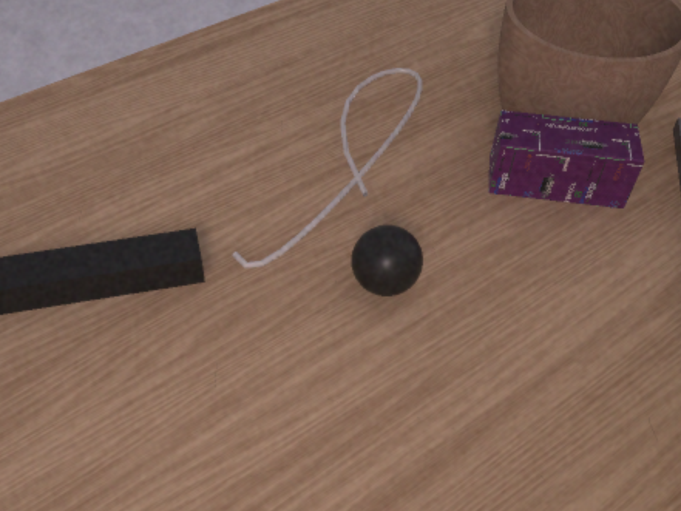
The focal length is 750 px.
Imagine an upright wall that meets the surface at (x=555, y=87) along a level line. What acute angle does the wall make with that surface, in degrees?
5
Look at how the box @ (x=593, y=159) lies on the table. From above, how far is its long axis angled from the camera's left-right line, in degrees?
8
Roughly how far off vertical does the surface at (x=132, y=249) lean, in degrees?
90
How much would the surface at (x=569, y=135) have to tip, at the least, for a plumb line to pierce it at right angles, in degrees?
0
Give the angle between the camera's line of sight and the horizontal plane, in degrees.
45
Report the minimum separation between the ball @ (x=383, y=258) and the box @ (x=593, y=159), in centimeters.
8.8
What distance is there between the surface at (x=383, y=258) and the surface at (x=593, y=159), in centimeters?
15.6
